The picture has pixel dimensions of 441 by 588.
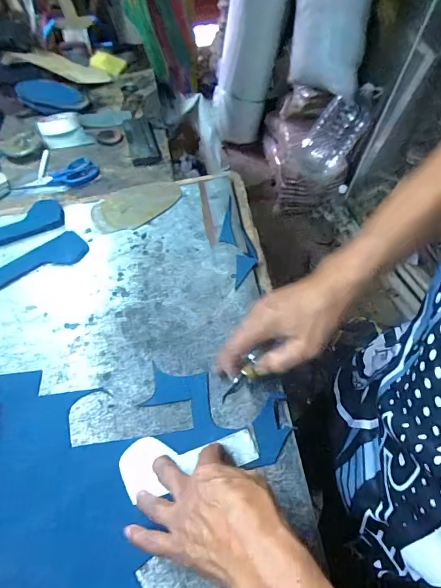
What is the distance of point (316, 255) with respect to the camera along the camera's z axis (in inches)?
72.02

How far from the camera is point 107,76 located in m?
1.00

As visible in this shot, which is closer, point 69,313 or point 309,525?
point 309,525

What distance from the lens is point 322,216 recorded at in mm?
1820

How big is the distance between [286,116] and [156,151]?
1.43 meters

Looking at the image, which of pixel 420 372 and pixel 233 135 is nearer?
pixel 420 372

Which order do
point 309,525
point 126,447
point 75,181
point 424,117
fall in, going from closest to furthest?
point 309,525
point 126,447
point 75,181
point 424,117

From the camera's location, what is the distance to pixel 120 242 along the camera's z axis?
1.924 ft

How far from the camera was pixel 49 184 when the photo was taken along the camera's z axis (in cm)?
71.5

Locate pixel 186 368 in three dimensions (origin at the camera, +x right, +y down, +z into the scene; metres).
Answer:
(-0.040, 0.088, 0.458)

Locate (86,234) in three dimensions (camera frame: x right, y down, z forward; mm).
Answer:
(-207, -92, 602)

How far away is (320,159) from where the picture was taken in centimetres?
175.2

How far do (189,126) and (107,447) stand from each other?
100.2 cm

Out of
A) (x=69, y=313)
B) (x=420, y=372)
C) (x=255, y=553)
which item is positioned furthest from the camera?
(x=69, y=313)

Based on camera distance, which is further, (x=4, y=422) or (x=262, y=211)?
(x=262, y=211)

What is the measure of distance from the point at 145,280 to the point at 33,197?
12.25 inches

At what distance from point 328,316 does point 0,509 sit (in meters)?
0.36

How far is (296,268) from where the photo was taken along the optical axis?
1.86 m

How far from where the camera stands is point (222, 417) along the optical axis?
423 millimetres

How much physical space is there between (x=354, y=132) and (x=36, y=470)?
1.76 m

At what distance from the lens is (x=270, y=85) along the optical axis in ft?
6.92

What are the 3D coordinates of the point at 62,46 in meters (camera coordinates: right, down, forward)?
(-0.428, -0.669, 1.061)

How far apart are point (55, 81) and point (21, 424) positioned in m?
0.87
